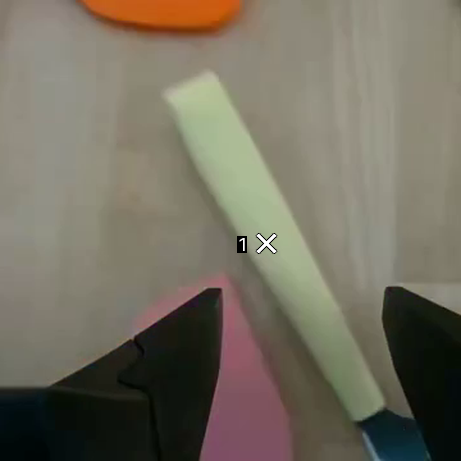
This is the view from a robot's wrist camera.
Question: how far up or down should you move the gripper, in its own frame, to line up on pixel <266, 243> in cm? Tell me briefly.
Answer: A correction of 0.9 cm up.

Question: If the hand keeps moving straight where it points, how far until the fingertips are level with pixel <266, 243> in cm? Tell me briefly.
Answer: About 1.8 cm along the axis.

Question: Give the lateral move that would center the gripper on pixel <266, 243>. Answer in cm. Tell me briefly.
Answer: Should be 0.9 cm to the left.

